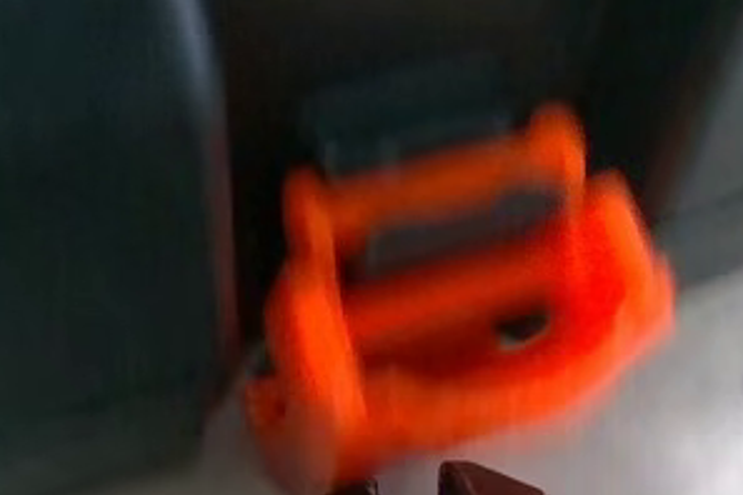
the small orange latch at [456, 308] aperture needed:
32 millimeters
